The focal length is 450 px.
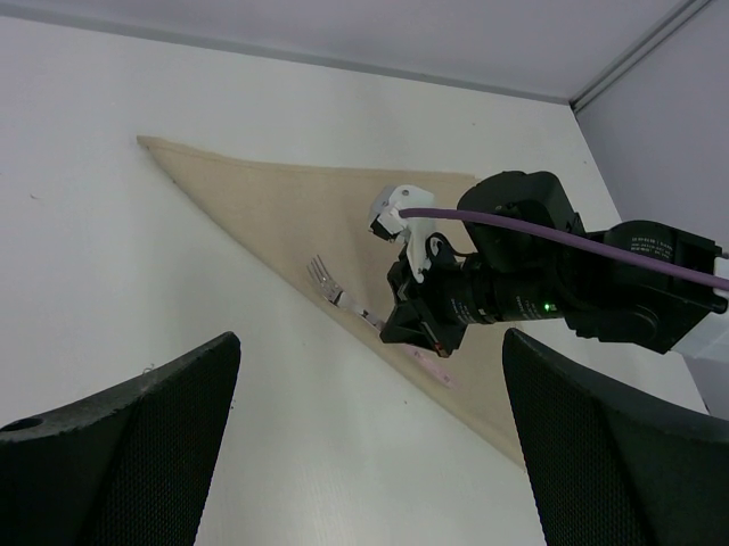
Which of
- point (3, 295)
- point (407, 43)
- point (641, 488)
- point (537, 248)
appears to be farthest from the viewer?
point (407, 43)

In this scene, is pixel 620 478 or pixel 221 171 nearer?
pixel 620 478

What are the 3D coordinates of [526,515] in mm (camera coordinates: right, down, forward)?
(187, 288, 531)

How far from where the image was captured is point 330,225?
56.0cm

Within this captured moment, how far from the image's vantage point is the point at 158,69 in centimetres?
54.9

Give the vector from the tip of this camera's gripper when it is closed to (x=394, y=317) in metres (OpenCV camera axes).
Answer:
(0.026, 0.025, 0.311)

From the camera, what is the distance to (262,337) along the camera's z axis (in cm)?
47.5

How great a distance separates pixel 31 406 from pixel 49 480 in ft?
1.32

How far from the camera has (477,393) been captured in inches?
22.12

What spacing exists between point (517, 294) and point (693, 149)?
69.7 cm

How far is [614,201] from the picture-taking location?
0.94m

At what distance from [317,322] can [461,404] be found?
0.20m

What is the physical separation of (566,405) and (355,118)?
0.61m

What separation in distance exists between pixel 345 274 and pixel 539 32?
0.57 meters

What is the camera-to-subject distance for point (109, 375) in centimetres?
40.5

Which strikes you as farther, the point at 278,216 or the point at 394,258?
the point at 394,258

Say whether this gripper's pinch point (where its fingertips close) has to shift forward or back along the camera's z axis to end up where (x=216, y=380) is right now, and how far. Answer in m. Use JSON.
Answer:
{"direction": "back", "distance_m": 0.023}

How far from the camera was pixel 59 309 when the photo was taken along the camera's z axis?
1.339ft

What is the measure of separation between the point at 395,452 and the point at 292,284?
219 mm

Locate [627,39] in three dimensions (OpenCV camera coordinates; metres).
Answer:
(0.484, -0.447, 0.835)

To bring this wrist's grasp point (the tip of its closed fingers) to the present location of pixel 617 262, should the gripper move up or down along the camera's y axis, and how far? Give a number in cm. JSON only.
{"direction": "up", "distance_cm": 2.8}

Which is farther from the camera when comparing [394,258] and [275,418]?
[394,258]

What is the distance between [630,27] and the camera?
806 mm

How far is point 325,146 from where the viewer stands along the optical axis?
0.61m

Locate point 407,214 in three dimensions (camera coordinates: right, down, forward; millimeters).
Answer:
(29, -50, 362)

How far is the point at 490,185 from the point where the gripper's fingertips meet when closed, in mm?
215

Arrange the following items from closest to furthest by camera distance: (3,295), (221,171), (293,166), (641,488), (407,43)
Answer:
1. (641,488)
2. (3,295)
3. (221,171)
4. (293,166)
5. (407,43)
